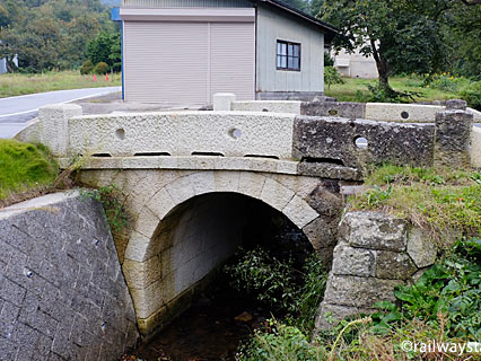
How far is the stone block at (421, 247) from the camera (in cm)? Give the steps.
Endpoints: (420, 227), (420, 268)
Actual span ≈ 37.2 cm
Span in the image = 268 − 227 = 41 px
Focal length ≈ 540 px
Distance from the camera = focal length × actual span ÷ span in the image = 540 × 37.2 ÷ 41 = 490.0 cm
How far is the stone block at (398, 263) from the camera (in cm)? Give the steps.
Endpoints: (374, 266), (417, 269)
Actual span ≈ 39.3 cm
Span in the image = √((417 − 374)² + (269 − 266)²) = 43 px
Distance from the camera = focal length × actual span ÷ span in the image = 540 × 39.3 ÷ 43 = 493.5 cm
